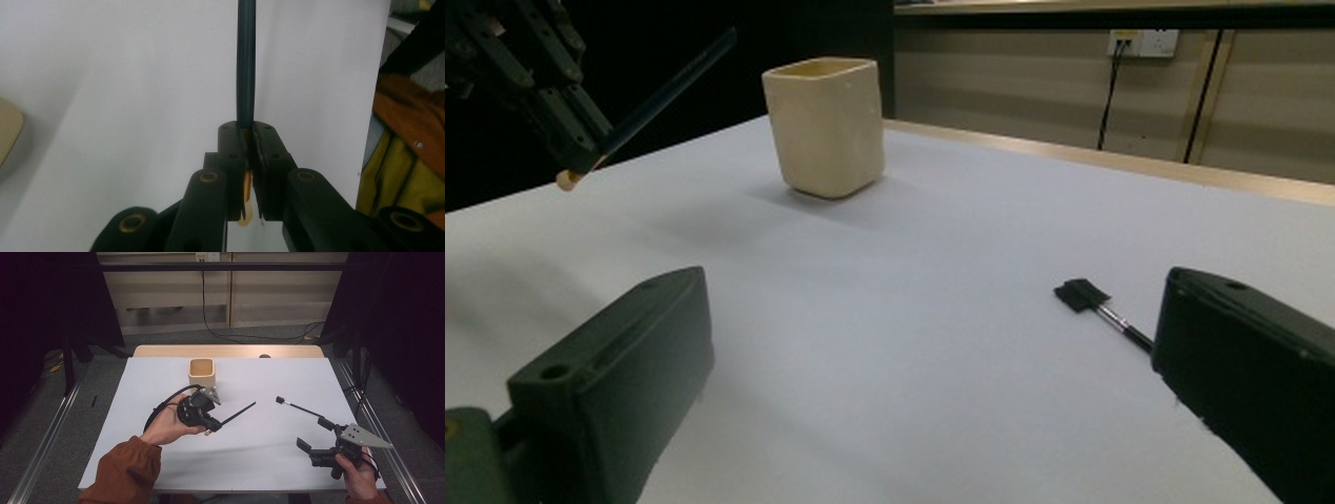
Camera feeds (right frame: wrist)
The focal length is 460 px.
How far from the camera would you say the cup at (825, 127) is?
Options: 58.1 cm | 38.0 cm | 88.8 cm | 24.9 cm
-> 38.0 cm
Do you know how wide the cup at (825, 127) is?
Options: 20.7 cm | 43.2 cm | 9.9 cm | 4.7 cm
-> 9.9 cm
